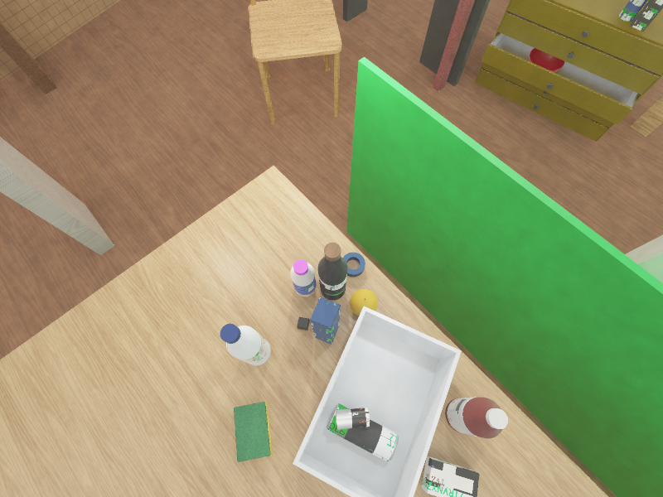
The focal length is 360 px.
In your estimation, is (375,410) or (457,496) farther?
(375,410)

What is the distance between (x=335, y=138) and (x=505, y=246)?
1387 millimetres

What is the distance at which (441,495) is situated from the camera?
65.5cm

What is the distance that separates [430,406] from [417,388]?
68 mm

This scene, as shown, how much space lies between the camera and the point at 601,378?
40.15 inches

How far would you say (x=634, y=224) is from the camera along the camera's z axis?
1.892 metres

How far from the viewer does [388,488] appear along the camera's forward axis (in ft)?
2.291

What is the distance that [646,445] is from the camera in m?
1.058

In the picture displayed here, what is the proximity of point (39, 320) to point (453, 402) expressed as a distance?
190.2 centimetres

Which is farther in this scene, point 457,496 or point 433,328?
point 433,328

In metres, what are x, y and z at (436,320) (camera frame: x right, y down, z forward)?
(0.491, 0.339, 1.704)

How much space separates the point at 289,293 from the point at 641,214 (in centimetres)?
205.2

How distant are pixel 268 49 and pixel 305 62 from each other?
2.176 feet

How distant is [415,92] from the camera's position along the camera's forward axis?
2260mm

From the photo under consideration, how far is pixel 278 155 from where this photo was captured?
6.828 ft

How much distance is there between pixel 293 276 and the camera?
0.758m

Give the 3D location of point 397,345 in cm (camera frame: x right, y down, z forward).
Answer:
(14.5, 21.3, 80.3)

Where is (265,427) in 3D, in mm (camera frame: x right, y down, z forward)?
(-130, 353, 720)

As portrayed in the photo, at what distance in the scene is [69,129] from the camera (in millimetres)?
2165

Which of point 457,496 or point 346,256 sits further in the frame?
point 346,256

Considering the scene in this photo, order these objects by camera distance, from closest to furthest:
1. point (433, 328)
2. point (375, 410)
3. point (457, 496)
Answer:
point (457, 496)
point (375, 410)
point (433, 328)

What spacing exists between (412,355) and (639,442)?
2.808 feet

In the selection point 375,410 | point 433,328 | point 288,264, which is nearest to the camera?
point 375,410
